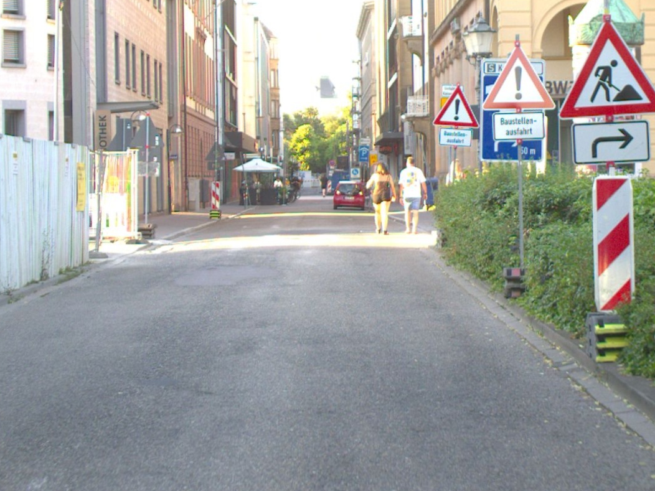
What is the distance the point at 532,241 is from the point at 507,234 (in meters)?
3.04

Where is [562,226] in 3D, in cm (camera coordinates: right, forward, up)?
(247, 2239, 20)

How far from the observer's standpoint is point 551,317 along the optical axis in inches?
838

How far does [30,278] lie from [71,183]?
4140 mm

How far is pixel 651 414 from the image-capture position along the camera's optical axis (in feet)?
43.8

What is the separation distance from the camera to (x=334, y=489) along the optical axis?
10329 millimetres

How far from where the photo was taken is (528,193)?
2632 cm

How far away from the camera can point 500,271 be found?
93.4 ft

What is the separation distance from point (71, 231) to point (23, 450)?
1966cm

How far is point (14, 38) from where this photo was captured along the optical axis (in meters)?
52.6

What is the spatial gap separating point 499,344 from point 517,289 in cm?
623

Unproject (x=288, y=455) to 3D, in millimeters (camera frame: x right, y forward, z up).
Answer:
(-207, 11393, -1110)

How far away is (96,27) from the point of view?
59132 millimetres

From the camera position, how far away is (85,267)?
3278 cm

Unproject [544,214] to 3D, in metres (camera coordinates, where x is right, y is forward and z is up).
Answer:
(2.63, 25.87, 0.38)

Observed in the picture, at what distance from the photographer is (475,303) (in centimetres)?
2445
